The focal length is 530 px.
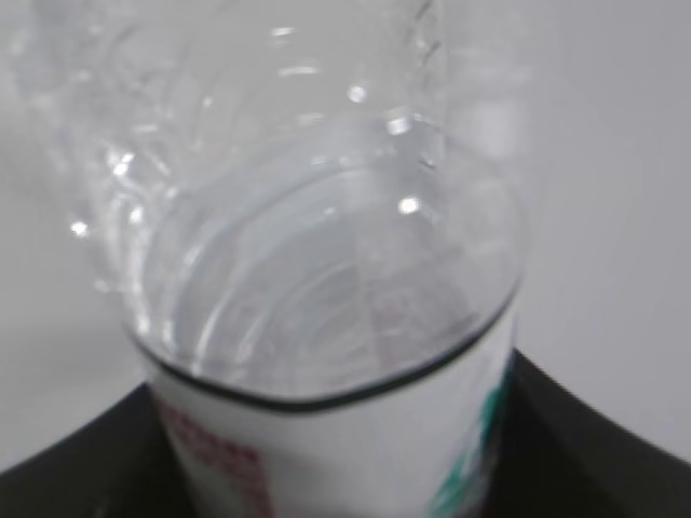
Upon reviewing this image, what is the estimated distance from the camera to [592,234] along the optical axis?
0.295 metres

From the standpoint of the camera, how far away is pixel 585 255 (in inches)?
11.63

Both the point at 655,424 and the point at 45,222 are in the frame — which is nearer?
the point at 45,222

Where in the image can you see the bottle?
(314, 271)

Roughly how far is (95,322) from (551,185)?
9.68 inches

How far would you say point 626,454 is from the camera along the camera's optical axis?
2.69 inches

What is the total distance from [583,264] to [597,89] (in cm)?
9.9

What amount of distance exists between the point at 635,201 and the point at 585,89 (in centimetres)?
7.0

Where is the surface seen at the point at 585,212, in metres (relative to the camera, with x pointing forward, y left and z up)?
(0.297, -0.132, 0.015)

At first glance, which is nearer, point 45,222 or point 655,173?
point 45,222

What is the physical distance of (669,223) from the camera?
0.904 feet

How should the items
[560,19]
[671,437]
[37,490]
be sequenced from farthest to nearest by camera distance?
[560,19], [671,437], [37,490]

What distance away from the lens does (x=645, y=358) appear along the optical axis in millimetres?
276

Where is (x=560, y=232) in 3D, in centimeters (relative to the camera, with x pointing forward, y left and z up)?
(30.3, -12.1, 0.4)

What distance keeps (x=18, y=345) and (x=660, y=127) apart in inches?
12.35

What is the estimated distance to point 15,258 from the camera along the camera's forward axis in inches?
7.50

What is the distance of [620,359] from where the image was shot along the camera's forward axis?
0.282m

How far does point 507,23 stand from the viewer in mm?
325
